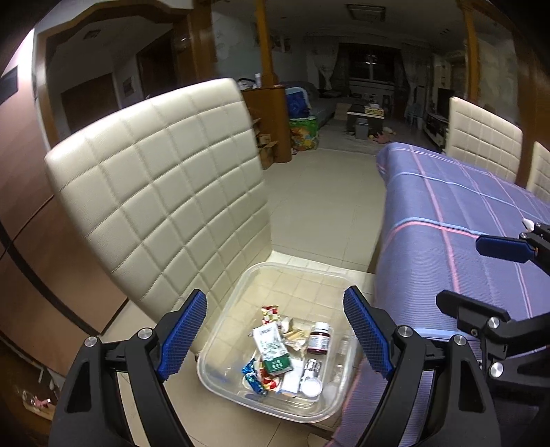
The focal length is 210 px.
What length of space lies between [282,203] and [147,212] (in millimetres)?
1460

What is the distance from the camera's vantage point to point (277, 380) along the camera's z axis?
1.108 feet

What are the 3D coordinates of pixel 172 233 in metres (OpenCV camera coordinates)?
(-0.165, 0.000, 0.312)

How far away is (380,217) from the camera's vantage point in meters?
1.46

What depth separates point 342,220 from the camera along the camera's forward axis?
145.5 centimetres

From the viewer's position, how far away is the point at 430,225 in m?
0.24

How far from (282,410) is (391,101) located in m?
6.50

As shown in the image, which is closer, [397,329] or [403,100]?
[397,329]

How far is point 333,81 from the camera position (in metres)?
4.51

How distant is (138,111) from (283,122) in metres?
2.06

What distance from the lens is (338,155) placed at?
92.81 inches

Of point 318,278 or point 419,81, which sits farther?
point 419,81

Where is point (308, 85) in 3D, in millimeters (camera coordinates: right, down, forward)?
(826, -3717, 4313)

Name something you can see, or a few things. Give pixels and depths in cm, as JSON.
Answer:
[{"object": "dark bottle", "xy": [320, 340], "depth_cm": 38.3}, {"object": "small carton", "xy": [275, 358], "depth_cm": 34.2}, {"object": "cream chair", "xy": [165, 193], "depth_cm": 28.8}]

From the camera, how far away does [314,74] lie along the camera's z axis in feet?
14.77

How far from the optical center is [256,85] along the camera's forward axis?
1807 millimetres

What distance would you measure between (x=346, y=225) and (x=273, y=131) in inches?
51.83

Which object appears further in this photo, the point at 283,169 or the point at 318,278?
the point at 283,169
